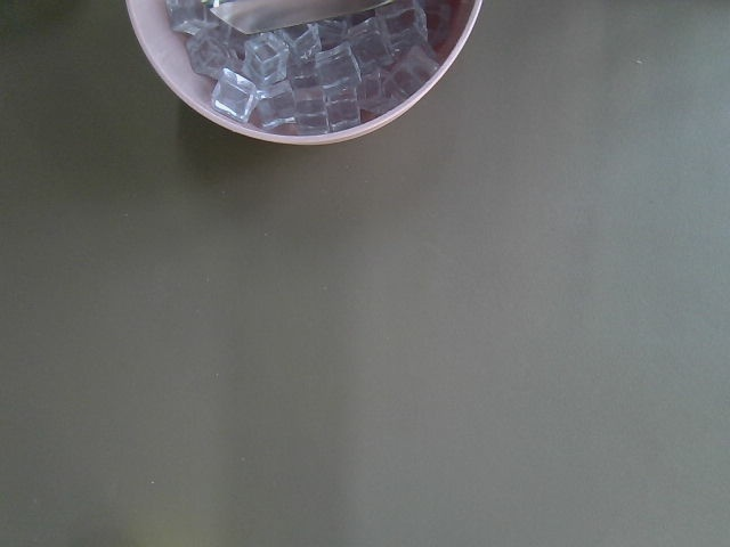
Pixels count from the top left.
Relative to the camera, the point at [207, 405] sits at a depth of 0.39 m.
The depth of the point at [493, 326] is 0.37 m.
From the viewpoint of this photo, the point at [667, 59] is 0.36 m away.
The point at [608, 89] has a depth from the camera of 0.36 m.
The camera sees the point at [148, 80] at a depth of 0.39 m.
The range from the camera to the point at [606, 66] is 0.36 m.
